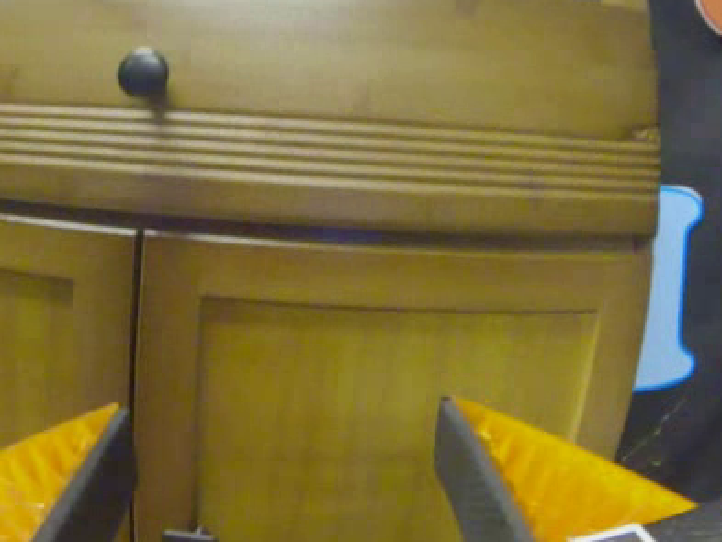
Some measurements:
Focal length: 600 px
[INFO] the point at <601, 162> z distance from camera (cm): 27.4
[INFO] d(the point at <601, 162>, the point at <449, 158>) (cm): 8.0
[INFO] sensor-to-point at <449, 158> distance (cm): 26.9
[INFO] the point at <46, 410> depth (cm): 27.1
